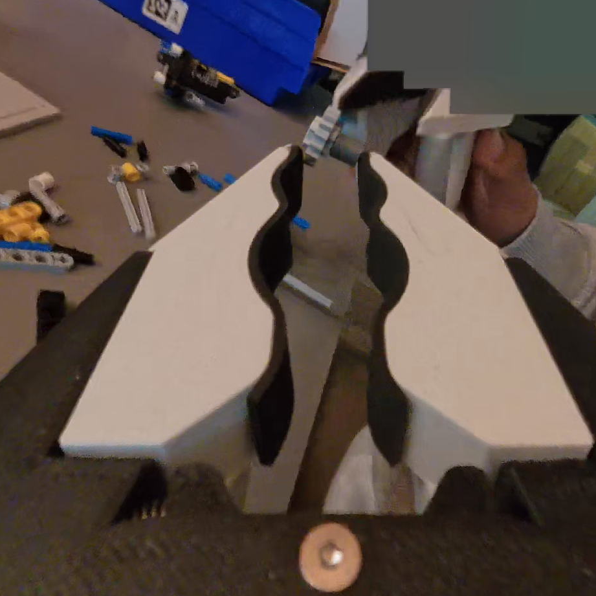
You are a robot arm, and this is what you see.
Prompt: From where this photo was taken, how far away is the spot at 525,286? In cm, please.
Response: 8.6 cm.

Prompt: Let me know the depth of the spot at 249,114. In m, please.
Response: 0.458 m.

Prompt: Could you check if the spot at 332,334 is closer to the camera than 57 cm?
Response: Yes.

